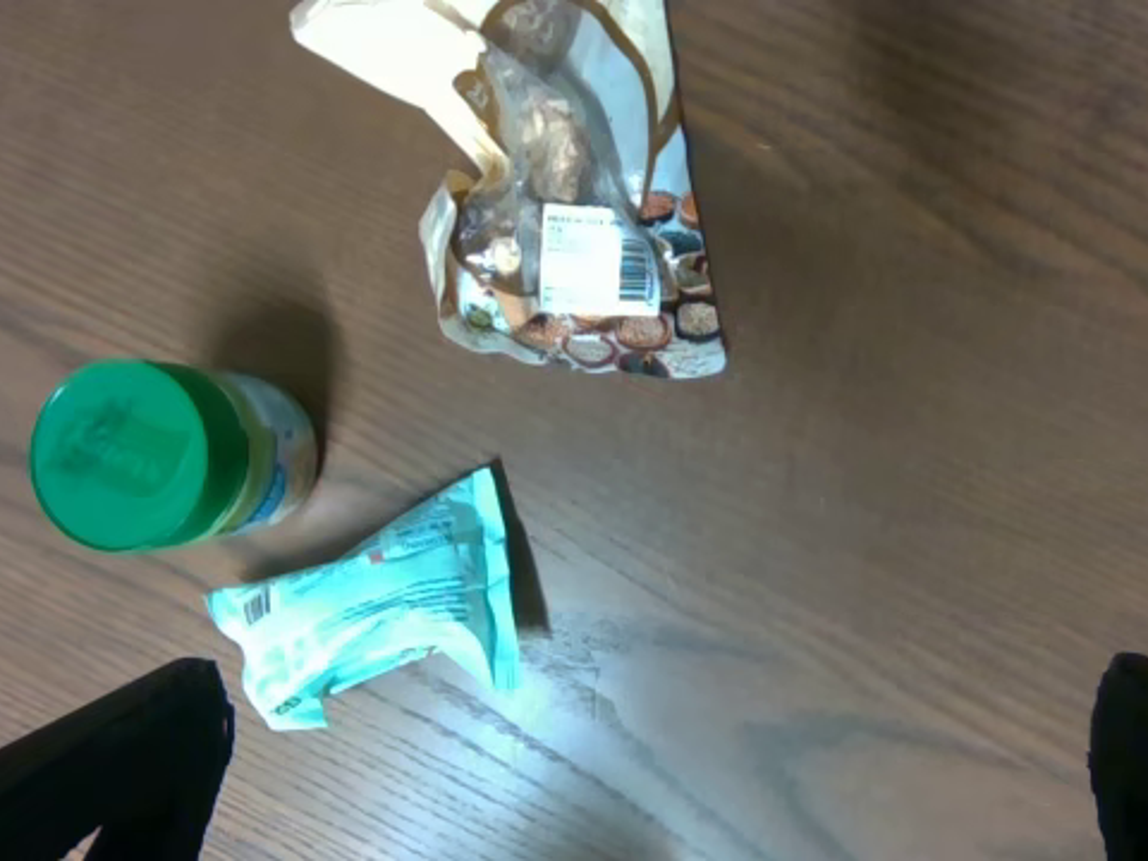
> If we keep only the pixel columns to the left of the teal packet @ <388, 601>'s center, is the green-lidded jar's center kept?
Yes.
> If an outpainting tool extended the scene outward past the green-lidded jar, away from the teal packet @ <388, 601>, which border would grow, left or right?
Left.
> With a gradient filter shading the lower part of the frame, which of the teal packet @ <388, 601> or the green-lidded jar receives heavier shading?
The teal packet.
> Counting pixel rows from the top of the image, which of the teal packet @ <388, 601> or the green-lidded jar has the lower row index?
The green-lidded jar.
